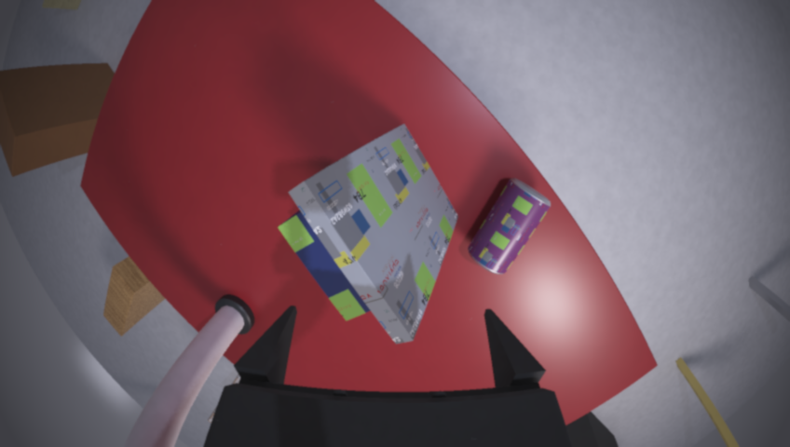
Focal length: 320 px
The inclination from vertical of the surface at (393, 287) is 13 degrees.
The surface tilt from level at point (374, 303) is 13 degrees.
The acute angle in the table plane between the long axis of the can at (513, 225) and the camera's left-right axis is 64 degrees.
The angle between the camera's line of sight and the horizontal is 68 degrees.
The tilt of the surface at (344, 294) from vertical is 90 degrees.
